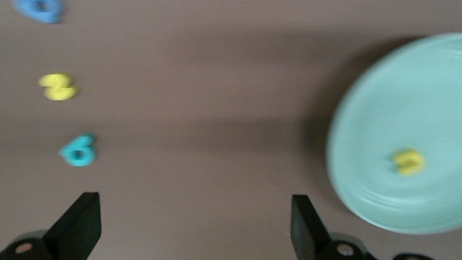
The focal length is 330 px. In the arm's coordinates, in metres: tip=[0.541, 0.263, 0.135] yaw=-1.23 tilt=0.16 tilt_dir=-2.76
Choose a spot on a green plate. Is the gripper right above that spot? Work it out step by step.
Green plate: pixel (420, 101)
Where the gripper would land: (205, 104)
Gap right in the image ≈ 0.200 m
Gap up in the image ≈ 0.001 m
Image right, in the arm's axes = (cos(yaw), sin(yaw)) = (cos(-1.23), sin(-1.23)) = (0.334, -0.942)
Image up, in the arm's axes = (-sin(yaw), cos(yaw)) = (0.942, 0.334)
Move = gap right × image right + gap up × image up = 0.200 × (0.334, -0.942) + 0.001 × (0.942, 0.334) = (0.068, -0.188) m
Target = tip + move = (0.541, 0.263) + (0.068, -0.188) = (0.609, 0.075) m
Distance to move = √(0.068² + (-0.188)²) = 0.200 m
Lined up (within 0.02 m)? 0.200 ≥ 0.02, so no
